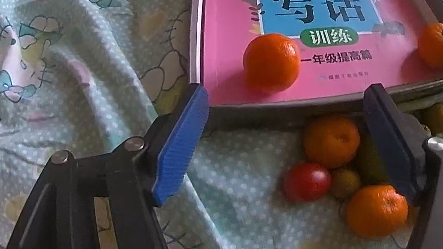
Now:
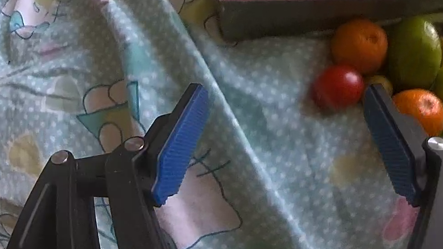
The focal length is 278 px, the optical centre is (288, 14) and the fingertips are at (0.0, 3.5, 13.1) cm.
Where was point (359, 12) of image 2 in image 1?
[333, 109]
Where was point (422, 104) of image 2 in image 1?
[385, 203]
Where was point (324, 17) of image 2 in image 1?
[296, 116]
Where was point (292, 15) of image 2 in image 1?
[263, 116]
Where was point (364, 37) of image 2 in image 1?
[335, 137]
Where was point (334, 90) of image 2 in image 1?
[302, 186]
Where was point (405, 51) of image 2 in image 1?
[375, 149]
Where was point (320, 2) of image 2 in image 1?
[291, 108]
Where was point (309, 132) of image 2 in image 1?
[276, 222]
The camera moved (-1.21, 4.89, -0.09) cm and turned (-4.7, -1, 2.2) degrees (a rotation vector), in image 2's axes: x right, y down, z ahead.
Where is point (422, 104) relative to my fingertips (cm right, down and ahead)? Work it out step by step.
In image 1: (385, 203)
Lens distortion: too large to triangulate
Estimated depth ≈ 14.1 cm
Right of the camera ≈ 7.7 cm
Down from the camera ≈ 5.2 cm
From the fingertips = (right, down, depth) - fingertips = (7.7, 5.2, 14.1) - (0.0, 3.5, 13.1) = (7.7, 1.7, 1.0) cm
Would closing now pinch that exact spot? no
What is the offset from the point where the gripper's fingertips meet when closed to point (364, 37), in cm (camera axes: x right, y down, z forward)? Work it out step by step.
In image 1: (335, 137)
Lens distortion: too large to triangulate
Estimated depth ≈ 17.0 cm
Right of the camera ≈ 4.8 cm
Down from the camera ≈ 1.4 cm
From the fingertips = (right, down, depth) - fingertips = (4.8, 1.4, 17.0) - (0.0, 3.5, 13.1) = (4.8, -2.1, 3.9) cm
Would closing now pinch that exact spot? no
